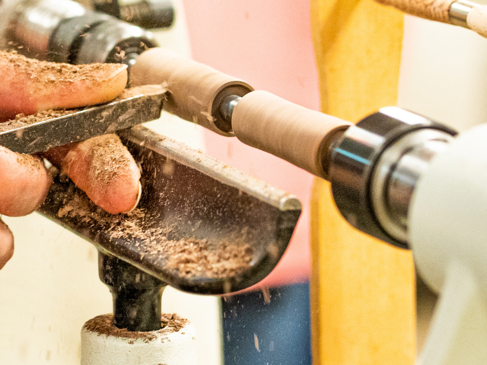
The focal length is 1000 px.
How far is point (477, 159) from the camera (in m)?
0.252
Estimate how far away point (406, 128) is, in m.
0.277
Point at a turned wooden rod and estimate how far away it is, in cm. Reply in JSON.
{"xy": [239, 109], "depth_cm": 33.4}
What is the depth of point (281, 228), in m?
0.281
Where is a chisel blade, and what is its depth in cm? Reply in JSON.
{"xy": [65, 124], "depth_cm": 33.7}
